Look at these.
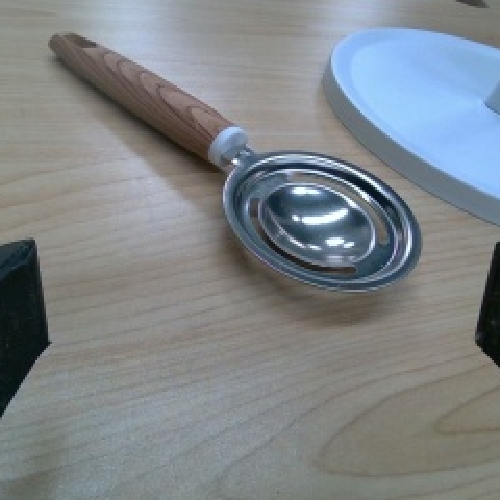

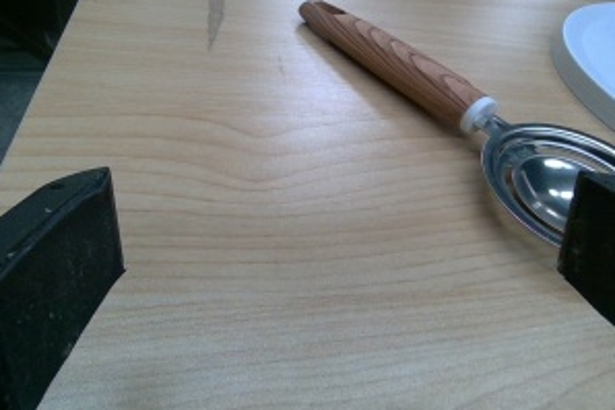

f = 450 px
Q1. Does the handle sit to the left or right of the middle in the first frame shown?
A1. left

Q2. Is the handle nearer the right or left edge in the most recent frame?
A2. right

